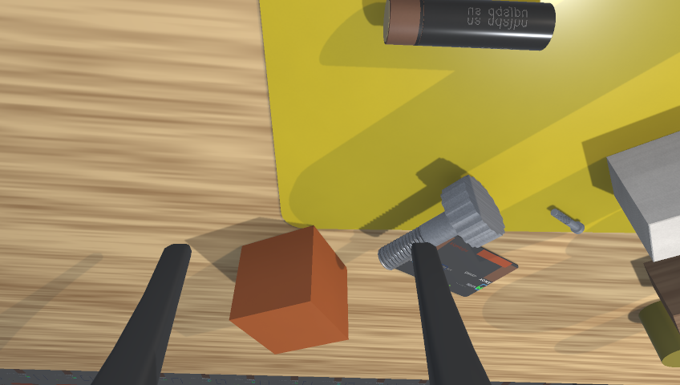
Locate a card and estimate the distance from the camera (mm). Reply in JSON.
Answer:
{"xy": [467, 266], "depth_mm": 323}

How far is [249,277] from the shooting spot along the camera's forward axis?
28.0 cm

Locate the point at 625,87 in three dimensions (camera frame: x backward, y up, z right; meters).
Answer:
(-0.212, 0.051, 0.137)

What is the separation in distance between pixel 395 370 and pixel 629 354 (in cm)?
23.6

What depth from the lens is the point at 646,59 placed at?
20.1 centimetres

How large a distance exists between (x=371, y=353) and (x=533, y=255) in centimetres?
19.9

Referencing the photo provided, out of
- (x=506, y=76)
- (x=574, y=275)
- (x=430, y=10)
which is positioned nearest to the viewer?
(x=430, y=10)

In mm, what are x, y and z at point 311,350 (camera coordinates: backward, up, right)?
(-432, -155, -28)

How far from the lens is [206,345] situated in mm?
421

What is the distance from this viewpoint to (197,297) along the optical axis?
0.356 meters

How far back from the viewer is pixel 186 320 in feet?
1.258

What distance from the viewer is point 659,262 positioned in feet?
1.043

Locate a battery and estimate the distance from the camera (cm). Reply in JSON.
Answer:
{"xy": [469, 23], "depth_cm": 17.0}

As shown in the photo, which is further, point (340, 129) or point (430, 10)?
point (340, 129)

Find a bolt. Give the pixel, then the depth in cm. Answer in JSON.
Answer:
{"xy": [463, 214], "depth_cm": 23.3}

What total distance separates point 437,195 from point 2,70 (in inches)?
9.12

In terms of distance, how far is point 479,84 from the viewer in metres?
0.210

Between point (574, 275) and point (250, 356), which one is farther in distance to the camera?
point (250, 356)

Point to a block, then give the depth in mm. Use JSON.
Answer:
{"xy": [291, 292], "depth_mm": 259}

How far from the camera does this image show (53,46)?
195mm

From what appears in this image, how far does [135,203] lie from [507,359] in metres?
0.386
